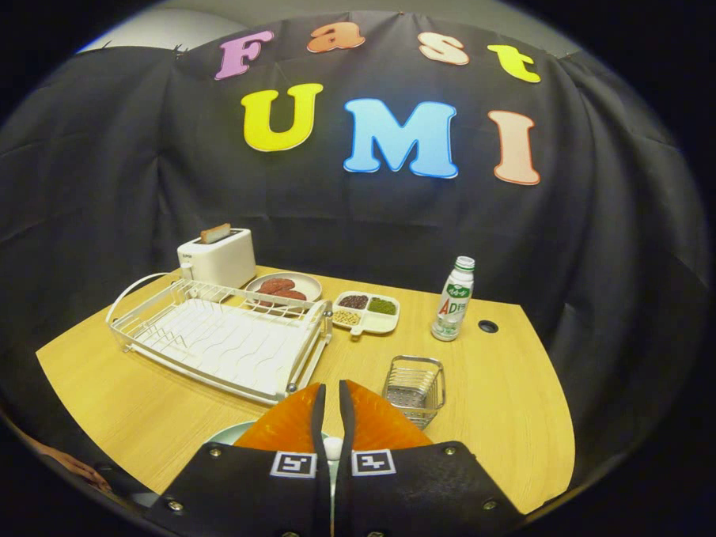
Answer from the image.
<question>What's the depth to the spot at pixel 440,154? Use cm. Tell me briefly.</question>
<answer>Maybe 68.6 centimetres.</answer>
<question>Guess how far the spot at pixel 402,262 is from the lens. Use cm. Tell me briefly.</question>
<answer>Around 83.3 centimetres.</answer>
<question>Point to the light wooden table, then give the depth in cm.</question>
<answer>139,398, 25.2 centimetres</answer>
